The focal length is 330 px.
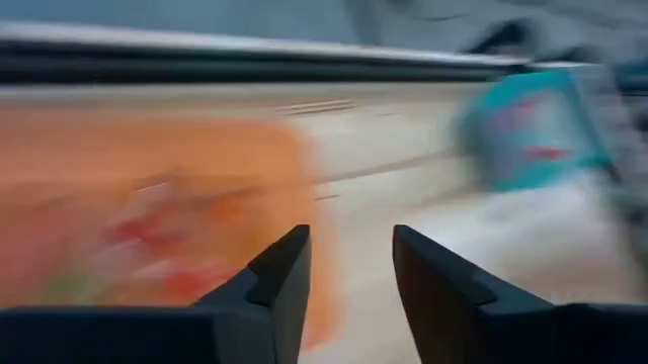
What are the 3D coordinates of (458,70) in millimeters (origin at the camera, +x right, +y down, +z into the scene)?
(160, -139, 395)

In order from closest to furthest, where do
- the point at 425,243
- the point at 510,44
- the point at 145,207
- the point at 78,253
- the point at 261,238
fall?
the point at 425,243, the point at 78,253, the point at 145,207, the point at 261,238, the point at 510,44

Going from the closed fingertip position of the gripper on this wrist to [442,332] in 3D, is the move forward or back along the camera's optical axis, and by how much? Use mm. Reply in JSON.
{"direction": "back", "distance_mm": 38}

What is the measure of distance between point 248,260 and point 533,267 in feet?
1.041

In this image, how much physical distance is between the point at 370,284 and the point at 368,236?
3.9 centimetres

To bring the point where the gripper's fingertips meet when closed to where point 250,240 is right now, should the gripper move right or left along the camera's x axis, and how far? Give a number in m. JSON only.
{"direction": "left", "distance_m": 0.063}

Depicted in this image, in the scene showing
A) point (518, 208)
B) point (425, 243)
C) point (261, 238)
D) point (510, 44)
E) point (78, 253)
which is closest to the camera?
point (425, 243)

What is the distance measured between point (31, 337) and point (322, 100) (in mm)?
276

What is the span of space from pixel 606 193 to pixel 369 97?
43.1 cm

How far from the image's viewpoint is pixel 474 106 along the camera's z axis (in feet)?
1.281

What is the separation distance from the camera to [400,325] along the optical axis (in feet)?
0.865

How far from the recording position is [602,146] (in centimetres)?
43.1

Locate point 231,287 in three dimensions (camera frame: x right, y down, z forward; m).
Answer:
(-0.019, 0.020, 0.064)

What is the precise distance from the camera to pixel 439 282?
2.82 inches

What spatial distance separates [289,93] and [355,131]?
69mm

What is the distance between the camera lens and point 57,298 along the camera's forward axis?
17.3 centimetres

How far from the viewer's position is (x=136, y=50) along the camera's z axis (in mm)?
221

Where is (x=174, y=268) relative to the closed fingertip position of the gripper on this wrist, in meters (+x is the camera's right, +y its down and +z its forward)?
(-0.104, 0.033, 0.092)

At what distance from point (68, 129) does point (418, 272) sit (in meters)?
0.221

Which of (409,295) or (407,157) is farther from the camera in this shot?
(407,157)

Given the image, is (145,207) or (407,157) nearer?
(145,207)

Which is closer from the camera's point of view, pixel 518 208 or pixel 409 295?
pixel 409 295

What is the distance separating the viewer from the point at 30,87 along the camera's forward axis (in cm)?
19.4

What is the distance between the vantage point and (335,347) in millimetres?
234

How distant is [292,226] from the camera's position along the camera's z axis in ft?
0.805

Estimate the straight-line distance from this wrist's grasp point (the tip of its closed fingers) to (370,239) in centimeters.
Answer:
16.9

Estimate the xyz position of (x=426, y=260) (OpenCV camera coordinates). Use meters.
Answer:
(0.024, 0.018, 0.078)
